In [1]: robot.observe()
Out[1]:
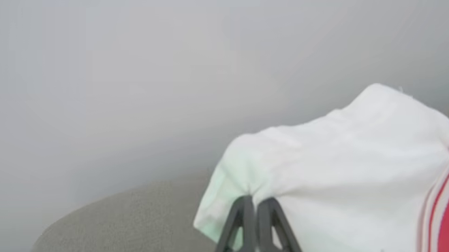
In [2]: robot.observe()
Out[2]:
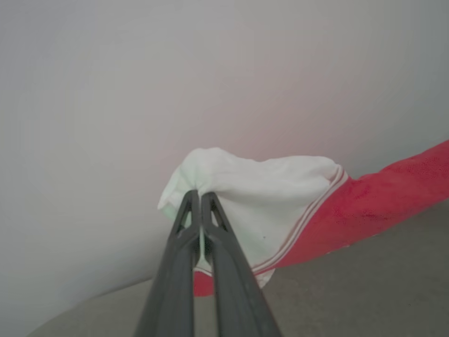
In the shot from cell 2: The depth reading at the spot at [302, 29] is 29.2 cm.
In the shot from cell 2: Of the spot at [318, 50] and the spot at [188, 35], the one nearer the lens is the spot at [188, 35].
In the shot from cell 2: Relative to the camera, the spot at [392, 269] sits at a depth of 29.3 cm.
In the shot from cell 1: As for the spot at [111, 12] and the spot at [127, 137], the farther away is the spot at [127, 137].
